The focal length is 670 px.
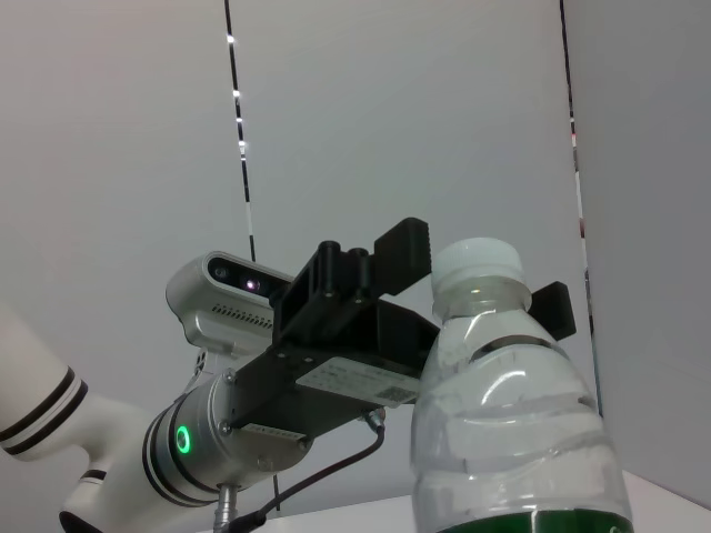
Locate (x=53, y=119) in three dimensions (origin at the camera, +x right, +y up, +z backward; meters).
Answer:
(-0.324, 0.156, -0.713)

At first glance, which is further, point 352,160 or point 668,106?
point 352,160

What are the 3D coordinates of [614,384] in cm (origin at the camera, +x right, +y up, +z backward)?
(29.7, -13.8, -80.0)

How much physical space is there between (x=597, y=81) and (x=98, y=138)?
55.5 centimetres

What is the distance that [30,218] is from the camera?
27.95 inches

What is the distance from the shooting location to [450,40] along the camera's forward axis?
794 mm

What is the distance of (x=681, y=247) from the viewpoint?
66.4cm

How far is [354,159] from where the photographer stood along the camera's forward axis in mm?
773

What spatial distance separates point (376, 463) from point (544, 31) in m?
0.554

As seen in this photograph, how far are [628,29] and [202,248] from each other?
51.0cm

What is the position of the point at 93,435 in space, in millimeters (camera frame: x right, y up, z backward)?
(-175, -109, -441)

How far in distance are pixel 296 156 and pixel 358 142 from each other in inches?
2.90

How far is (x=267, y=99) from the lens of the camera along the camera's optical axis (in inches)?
29.69

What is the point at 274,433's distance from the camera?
340 millimetres

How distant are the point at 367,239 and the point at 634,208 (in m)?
0.293

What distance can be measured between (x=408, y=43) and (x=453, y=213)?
0.669ft

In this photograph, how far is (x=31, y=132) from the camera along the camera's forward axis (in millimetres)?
710

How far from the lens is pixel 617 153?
751 mm

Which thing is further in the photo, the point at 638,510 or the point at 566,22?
the point at 566,22

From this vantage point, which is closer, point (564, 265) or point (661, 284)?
point (661, 284)

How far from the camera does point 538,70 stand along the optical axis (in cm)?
81.5
